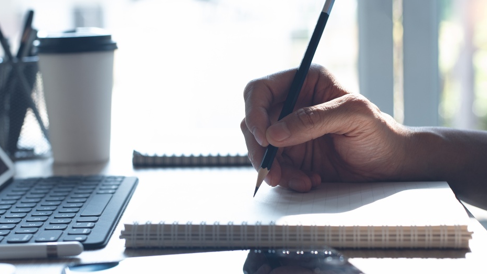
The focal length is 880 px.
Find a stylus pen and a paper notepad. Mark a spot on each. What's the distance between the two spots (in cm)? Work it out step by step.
Stylus pen: at (8, 251), depth ≈ 50.5 cm
Paper notepad: at (327, 220), depth ≈ 51.3 cm
Difference across the image ≈ 18.4 cm
Depth difference = 51.3 - 50.5 = 0.8 cm
Distance = sqrt(difference across the image^2 + depth difference^2) = sqrt(18.4^2 + 0.8^2) = 18.4 cm
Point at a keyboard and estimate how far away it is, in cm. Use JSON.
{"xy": [48, 211], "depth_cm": 57.9}
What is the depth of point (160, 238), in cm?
51.2
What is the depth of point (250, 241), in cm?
50.7
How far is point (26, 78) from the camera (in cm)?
79.9
